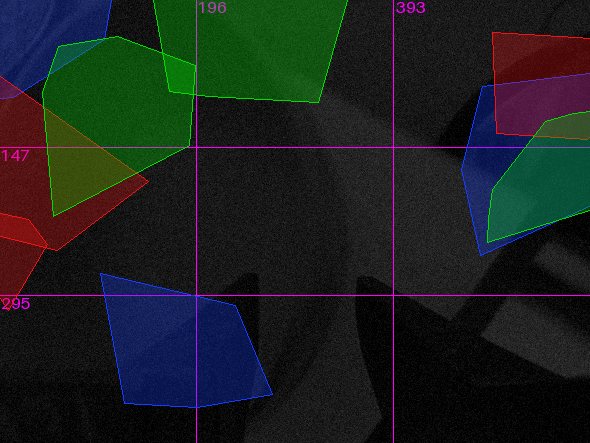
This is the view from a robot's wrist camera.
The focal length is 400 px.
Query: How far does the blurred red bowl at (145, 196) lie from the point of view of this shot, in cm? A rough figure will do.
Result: 18
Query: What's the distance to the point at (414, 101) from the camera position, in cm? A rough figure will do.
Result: 121
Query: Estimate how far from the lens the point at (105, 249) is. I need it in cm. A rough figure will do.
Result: 18
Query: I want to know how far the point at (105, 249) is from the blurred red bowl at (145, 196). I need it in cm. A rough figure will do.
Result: 3
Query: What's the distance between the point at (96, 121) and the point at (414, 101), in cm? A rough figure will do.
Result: 118
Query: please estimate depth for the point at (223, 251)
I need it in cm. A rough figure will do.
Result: 16
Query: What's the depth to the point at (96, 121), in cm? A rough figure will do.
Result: 16
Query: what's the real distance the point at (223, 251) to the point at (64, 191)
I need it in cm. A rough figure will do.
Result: 7
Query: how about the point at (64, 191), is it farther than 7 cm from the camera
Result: Yes.
